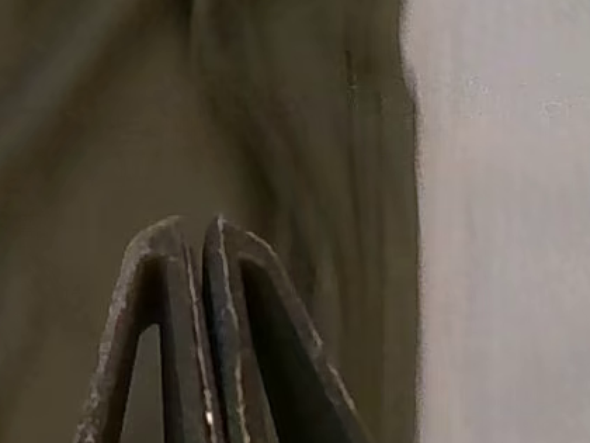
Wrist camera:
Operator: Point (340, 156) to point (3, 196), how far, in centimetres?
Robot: Somewhere around 10.9 centimetres.
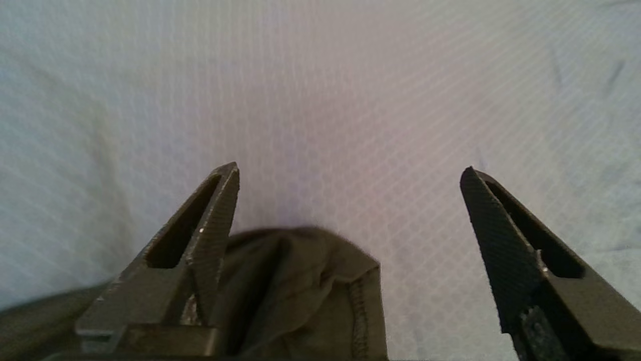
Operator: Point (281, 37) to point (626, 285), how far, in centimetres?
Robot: Somewhere around 28.8 centimetres.
